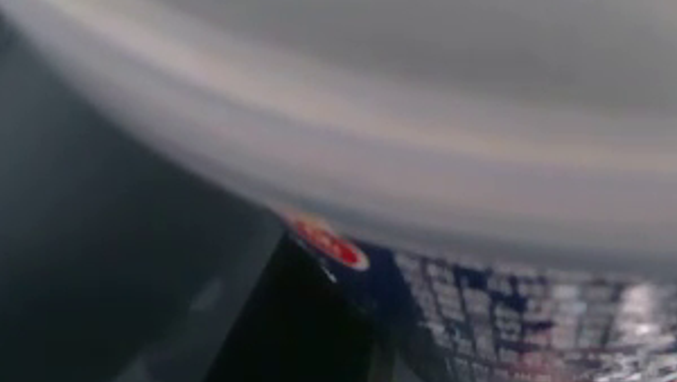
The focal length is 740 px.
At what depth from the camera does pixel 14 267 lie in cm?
27.5

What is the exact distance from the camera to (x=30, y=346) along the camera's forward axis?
0.26m

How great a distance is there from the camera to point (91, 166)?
29.3 centimetres

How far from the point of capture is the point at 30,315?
26.7cm

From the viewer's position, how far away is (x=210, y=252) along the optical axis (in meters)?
0.28

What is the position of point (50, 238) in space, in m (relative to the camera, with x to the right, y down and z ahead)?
(-0.098, 0.016, 0.279)

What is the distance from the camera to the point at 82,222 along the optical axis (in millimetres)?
282

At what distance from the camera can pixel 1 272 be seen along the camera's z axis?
0.27m

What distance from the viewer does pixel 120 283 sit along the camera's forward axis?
27.1cm

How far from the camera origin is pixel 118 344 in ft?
0.86
